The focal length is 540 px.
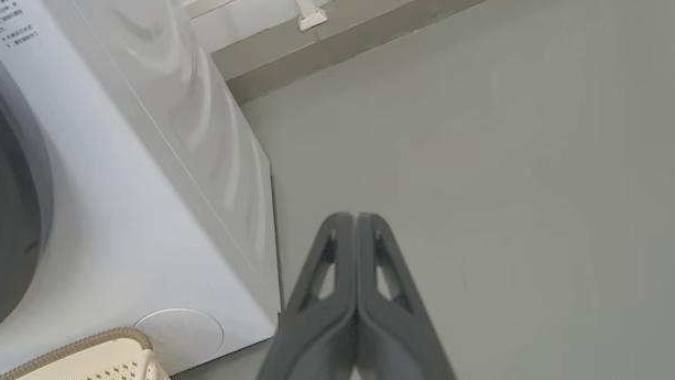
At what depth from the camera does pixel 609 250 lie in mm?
575

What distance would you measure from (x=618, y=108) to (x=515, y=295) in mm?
334

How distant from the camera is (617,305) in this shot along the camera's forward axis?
527 mm

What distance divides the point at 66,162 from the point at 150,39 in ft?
0.580

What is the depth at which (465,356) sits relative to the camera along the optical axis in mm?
550

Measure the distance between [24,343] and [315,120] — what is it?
1.968 feet

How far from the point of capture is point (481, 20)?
3.557ft

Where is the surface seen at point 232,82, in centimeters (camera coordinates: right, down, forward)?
(-22.7, -23.5, 116.5)

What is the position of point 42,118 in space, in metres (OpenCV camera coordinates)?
(-0.246, -0.060, 0.447)

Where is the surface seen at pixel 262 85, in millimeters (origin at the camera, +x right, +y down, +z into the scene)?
(-166, -233, 1193)

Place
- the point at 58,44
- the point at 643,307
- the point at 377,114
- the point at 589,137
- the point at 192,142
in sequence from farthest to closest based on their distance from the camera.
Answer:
the point at 377,114, the point at 589,137, the point at 192,142, the point at 643,307, the point at 58,44

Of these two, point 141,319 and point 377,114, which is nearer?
point 141,319

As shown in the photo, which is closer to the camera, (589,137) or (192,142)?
(192,142)

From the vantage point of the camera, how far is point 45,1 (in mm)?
398

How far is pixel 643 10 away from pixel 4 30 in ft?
3.026

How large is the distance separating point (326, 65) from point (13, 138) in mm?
842

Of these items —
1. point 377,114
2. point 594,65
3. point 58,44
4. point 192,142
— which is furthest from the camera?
point 377,114

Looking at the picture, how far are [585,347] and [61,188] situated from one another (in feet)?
1.628

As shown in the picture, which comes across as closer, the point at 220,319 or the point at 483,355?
the point at 483,355

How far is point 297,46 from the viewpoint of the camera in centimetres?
116.9

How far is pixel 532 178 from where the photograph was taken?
2.274ft

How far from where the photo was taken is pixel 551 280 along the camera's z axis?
1.886 ft

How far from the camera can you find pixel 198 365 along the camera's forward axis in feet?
2.169
